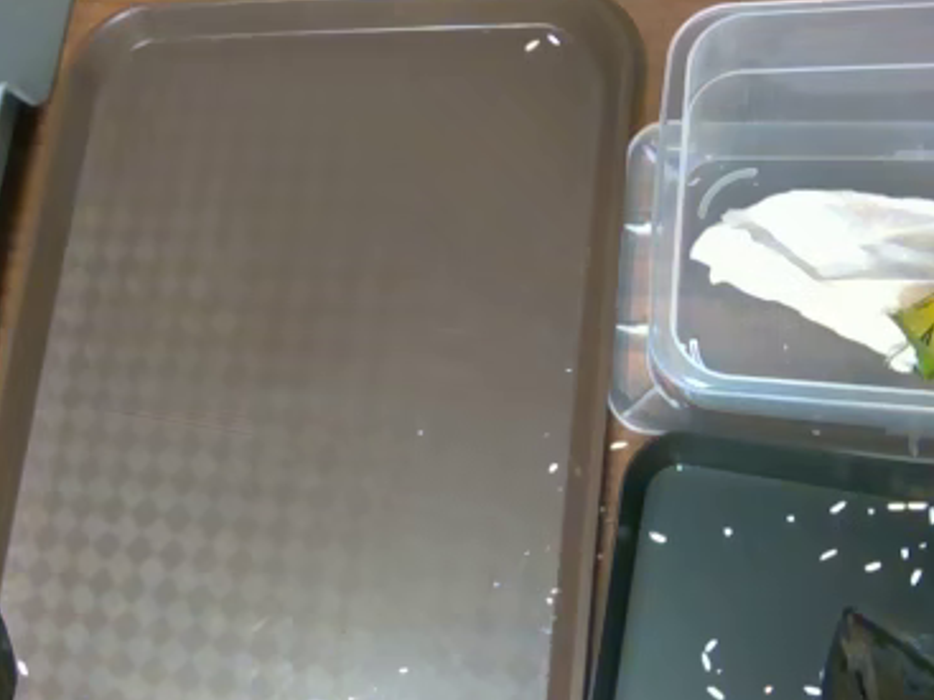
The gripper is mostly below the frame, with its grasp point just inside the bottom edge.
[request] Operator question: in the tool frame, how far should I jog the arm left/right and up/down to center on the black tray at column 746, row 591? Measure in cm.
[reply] Right by 13.4 centimetres; down by 14.4 centimetres.
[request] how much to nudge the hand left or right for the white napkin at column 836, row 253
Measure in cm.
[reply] Right by 16.6 centimetres.
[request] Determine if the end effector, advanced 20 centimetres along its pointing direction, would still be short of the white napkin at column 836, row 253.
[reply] Yes.
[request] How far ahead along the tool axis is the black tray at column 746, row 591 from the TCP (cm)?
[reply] Roughly 19.3 centimetres.
